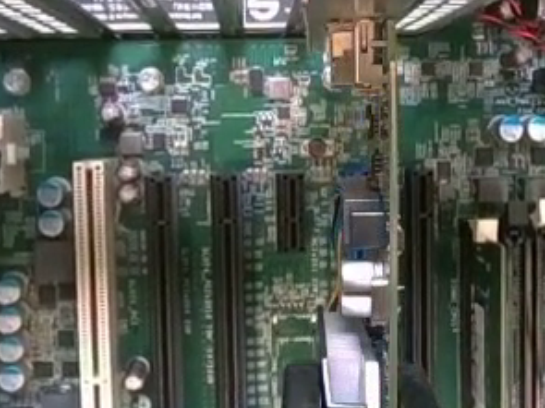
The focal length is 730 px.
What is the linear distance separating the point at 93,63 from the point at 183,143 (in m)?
0.038

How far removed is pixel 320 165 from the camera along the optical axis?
0.769 feet

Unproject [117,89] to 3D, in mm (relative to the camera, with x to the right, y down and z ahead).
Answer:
(-49, -36, 231)

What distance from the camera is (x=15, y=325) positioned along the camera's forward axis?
0.746 feet

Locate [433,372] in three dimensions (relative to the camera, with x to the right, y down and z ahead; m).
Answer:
(0.053, 0.055, 0.241)

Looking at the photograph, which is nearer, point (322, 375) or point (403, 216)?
point (322, 375)

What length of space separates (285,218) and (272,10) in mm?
69

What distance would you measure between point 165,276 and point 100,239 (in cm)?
2.4

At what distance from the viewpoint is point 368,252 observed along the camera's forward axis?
14.6 centimetres

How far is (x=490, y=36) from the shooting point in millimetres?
232

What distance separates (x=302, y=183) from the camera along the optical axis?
0.748 ft

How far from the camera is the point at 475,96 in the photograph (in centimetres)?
23.4

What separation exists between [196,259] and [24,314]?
5.6cm

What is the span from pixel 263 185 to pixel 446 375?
0.087 m

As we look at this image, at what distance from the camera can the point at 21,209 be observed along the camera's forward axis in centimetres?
23.2

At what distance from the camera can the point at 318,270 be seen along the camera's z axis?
0.780 ft

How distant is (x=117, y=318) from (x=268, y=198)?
0.061 metres

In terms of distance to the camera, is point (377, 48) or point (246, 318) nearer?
point (377, 48)

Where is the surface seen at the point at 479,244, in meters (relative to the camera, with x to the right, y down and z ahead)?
(0.064, 0.013, 0.225)

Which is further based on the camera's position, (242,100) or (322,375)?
(242,100)

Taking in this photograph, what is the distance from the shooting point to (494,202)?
234 millimetres
